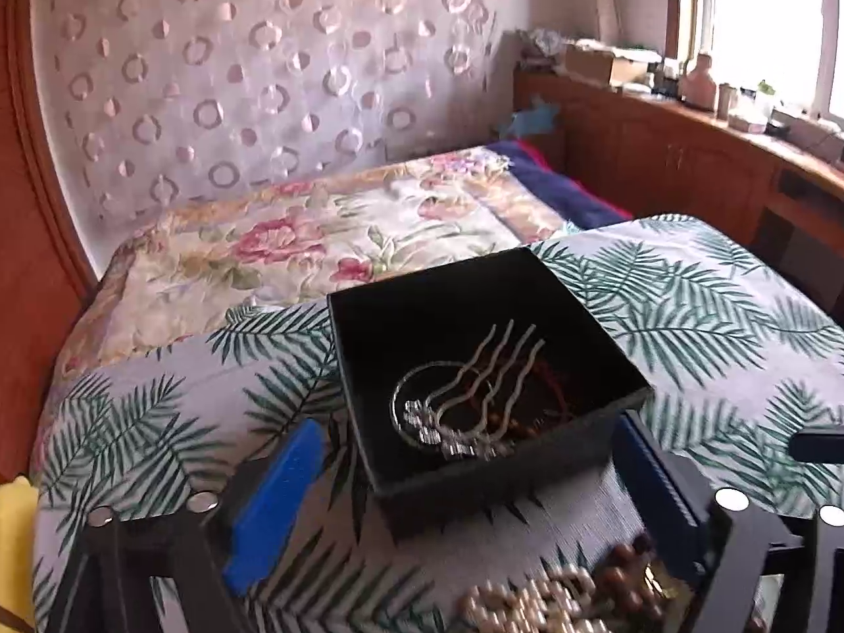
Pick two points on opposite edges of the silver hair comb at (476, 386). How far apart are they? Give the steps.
Real size ≈ 6.3 cm
Edges: (416, 367), (517, 400)
Size in pixels = √((517 − 416)² + (400 − 367)²) = 106 px
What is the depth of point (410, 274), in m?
0.231
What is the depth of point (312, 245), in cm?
92.5
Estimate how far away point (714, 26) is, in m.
1.289
